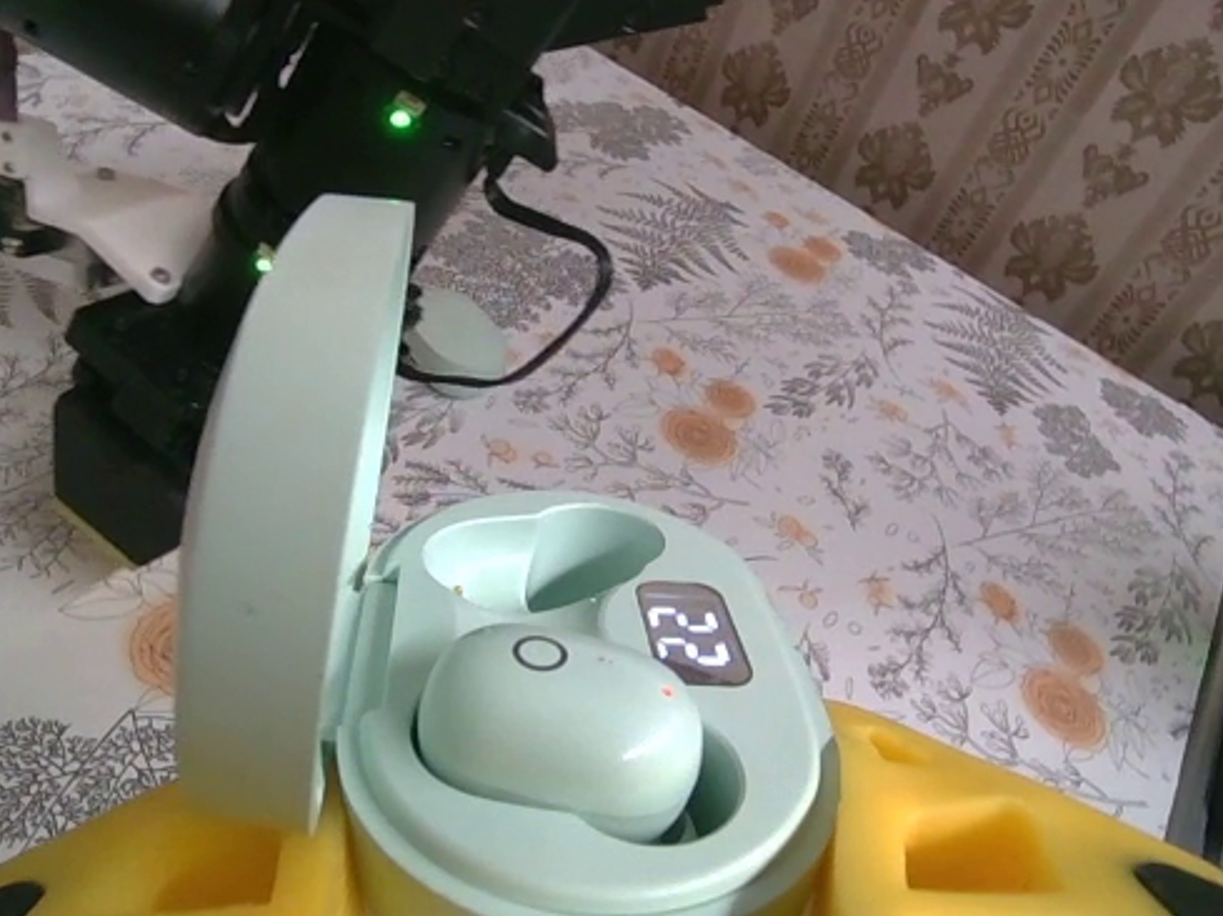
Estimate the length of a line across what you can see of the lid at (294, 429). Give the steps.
Physical size ≈ 4.6 cm
Edge pixels: (226, 812), (336, 196)
Size in pixels = √((336 - 226)² + (812 - 196)²) = 626 px
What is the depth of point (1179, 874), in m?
0.061
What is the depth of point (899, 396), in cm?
57.1
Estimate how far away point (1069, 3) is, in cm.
67.0
